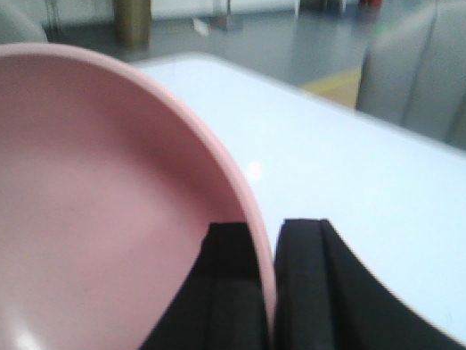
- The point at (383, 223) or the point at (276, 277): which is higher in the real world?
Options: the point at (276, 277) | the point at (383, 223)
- the point at (276, 277)
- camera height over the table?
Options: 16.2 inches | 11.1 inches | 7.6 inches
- 11.1 inches
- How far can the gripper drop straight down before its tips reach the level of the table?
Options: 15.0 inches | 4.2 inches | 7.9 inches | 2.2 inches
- 7.9 inches
